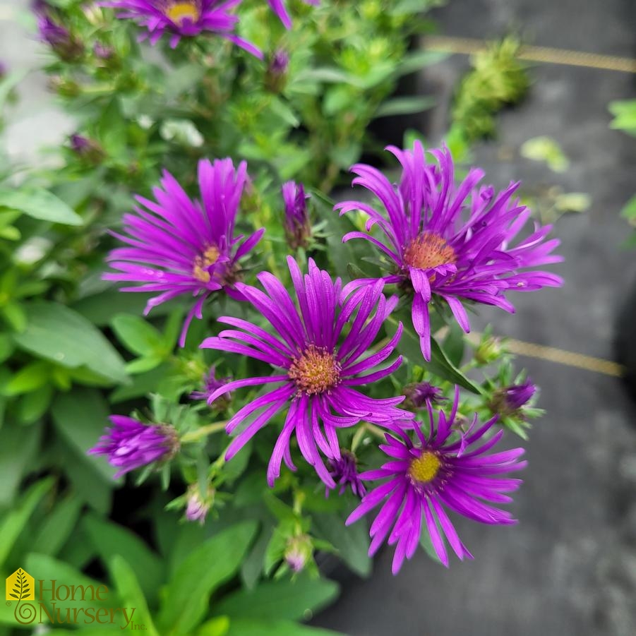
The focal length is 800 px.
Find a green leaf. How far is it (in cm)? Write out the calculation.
Position in the image: (280, 600)
Endpoints: (214, 608), (338, 590)
Span in pixels = sqrt((338 - 214)^2 + (608 - 590)^2) = 125 px
Real span ≈ 3.3 cm
Depth = focal length * real span / span in pixels = 800 * 3.3 / 125 = 21.1 cm
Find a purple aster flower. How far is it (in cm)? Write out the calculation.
Position in the image: (311, 364)
Endpoints: (294, 468), (322, 271)
Span in pixels = sqrt((322 - 294)^2 + (468 - 271)^2) = 199 px
Real span ≈ 4.0 cm
Depth = focal length * real span / span in pixels = 800 * 4.0 / 199 = 16.1 cm
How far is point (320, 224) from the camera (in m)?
0.174
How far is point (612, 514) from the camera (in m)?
0.278
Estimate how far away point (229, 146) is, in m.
0.221
